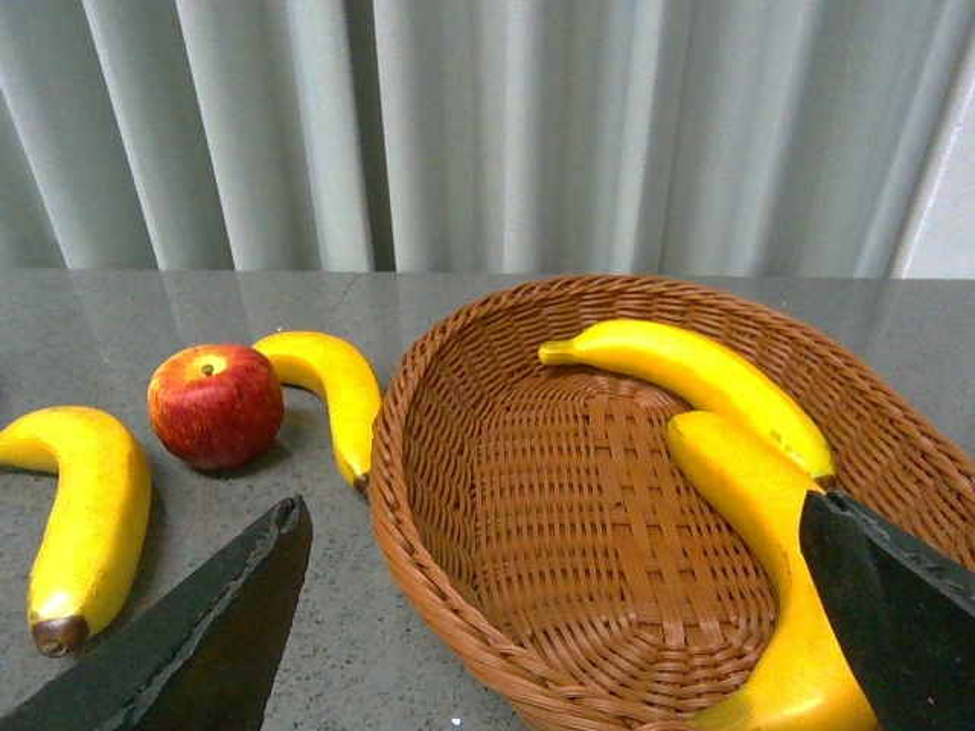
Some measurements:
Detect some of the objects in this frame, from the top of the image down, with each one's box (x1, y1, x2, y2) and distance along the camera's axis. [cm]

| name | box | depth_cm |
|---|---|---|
| brown wicker basket | [369, 277, 975, 731] | 30.6 |
| yellow banana | [539, 318, 835, 483] | 36.7 |
| yellow banana | [253, 330, 382, 490] | 39.3 |
| red apple | [148, 344, 285, 471] | 32.8 |
| yellow banana | [0, 407, 151, 656] | 25.1 |
| yellow banana | [667, 411, 876, 731] | 18.9 |

